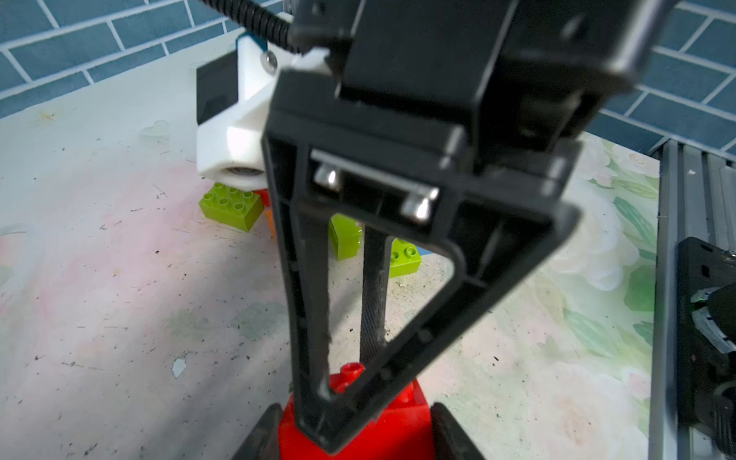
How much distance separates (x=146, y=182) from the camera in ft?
0.931

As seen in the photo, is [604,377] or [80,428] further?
[604,377]

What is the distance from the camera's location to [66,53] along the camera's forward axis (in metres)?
0.369

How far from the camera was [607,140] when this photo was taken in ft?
1.371

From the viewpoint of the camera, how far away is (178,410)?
171mm

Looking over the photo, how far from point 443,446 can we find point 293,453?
0.043 meters

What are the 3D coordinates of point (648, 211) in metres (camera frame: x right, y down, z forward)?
(0.325, -0.019, 0.336)

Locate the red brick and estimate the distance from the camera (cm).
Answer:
(398, 444), 7.6 cm

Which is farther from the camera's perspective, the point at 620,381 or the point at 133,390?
the point at 620,381

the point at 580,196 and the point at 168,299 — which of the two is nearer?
the point at 168,299

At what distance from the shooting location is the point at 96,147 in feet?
1.004

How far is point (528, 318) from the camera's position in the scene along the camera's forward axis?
23.7 cm

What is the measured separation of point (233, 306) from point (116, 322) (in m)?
0.087

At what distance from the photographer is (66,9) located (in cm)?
35.6

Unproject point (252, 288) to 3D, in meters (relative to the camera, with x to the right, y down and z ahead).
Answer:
(-0.099, 0.047, 0.227)

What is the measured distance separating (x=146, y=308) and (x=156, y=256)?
0.047 meters

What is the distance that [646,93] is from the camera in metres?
0.414

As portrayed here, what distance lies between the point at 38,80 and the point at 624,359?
2.336ft
